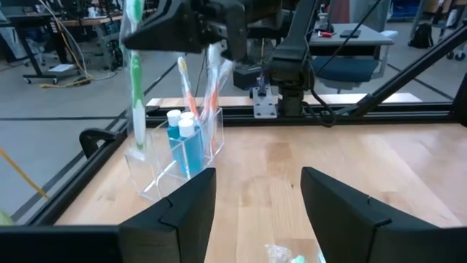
What translation of the gripper, in its own frame, lands the fingertips on the toothbrush at (136, 12)? (Unit: mm)
Left 111 mm, up 90 mm and forward 169 mm
